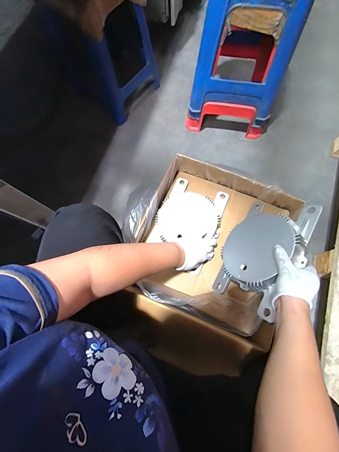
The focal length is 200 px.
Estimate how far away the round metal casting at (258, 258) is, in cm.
46.0
